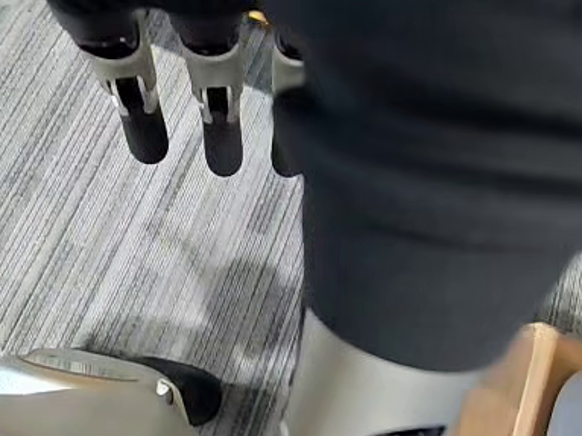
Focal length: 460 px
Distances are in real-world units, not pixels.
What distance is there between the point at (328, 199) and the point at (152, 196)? It's about 56.0 cm.
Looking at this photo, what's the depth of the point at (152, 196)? The point at (152, 196) sits about 59.6 cm away.
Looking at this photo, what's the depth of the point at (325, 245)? 7.2 cm or so.
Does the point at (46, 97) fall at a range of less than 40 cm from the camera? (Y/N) N
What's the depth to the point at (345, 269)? That's 7.1 cm.
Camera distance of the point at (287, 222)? Roughly 59.7 cm.
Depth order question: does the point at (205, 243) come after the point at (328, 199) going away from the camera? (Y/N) Y
